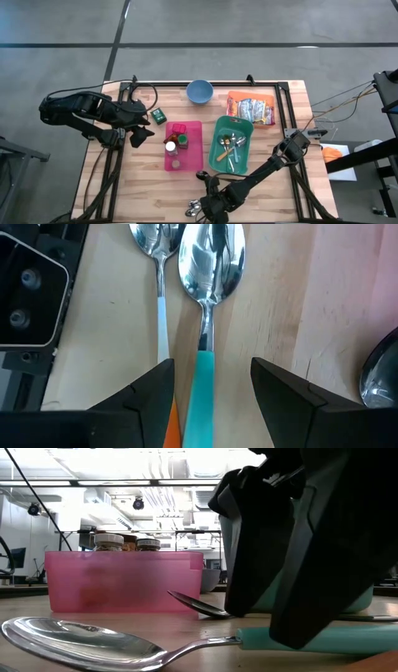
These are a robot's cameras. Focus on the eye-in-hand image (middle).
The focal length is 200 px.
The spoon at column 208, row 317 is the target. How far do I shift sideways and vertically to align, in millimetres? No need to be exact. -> 4 millimeters left / 24 millimeters up.
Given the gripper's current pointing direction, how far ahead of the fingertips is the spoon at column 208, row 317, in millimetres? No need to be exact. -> 17 millimeters.
